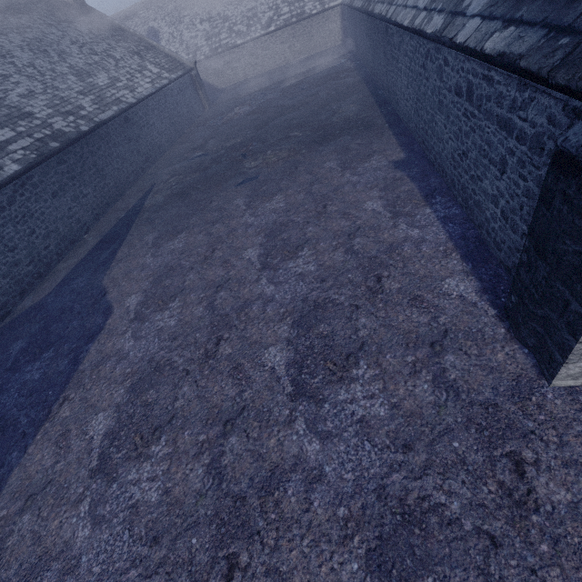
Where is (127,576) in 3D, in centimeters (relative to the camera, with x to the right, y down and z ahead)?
(-194, 339, 346)

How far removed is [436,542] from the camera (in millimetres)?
2904

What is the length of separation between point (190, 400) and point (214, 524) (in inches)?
72.7

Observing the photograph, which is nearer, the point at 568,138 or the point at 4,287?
the point at 568,138

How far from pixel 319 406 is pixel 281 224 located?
527 cm

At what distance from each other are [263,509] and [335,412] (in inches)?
57.3

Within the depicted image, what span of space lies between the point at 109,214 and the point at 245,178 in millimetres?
6697

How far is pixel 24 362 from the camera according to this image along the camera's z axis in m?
7.10

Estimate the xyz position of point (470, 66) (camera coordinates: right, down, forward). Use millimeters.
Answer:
(3006, -3752, 4871)

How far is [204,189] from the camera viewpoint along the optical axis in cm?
1173

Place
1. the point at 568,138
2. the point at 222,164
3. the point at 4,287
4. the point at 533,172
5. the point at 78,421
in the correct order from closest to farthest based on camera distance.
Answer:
the point at 568,138 → the point at 533,172 → the point at 78,421 → the point at 4,287 → the point at 222,164

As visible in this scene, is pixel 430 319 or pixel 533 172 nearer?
pixel 533 172

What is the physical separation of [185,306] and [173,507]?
3959 mm

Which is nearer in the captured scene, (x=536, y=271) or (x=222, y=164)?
(x=536, y=271)

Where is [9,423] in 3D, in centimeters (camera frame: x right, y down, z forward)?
(-561, 264, 580)

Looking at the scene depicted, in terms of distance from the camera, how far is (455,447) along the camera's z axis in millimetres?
3395

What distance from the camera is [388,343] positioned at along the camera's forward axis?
180 inches

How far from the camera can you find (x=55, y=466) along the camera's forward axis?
480 centimetres

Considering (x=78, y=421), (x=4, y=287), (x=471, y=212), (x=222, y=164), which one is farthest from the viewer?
(x=222, y=164)

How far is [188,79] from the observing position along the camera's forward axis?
2314 cm

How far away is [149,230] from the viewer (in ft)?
34.3

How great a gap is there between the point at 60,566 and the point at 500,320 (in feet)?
22.4

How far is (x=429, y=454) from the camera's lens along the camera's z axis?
342cm
